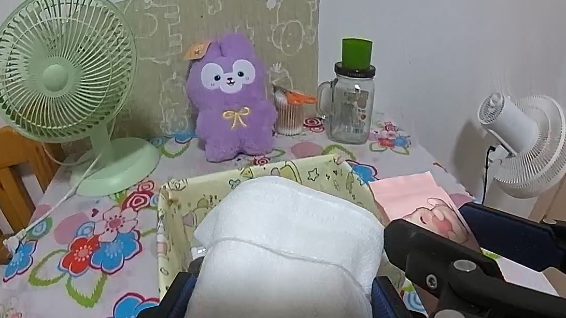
The width across the purple plush toy works out to 0.122 meters.
The estimated depth of the green desk fan from the camera is 0.287 meters.
Straight-line distance, the yellow cartoon-print fabric box at pixel (186, 201) to the purple plush toy at pixel (226, 82): 0.259 meters.
The purple plush toy sits 0.490 meters from the camera.
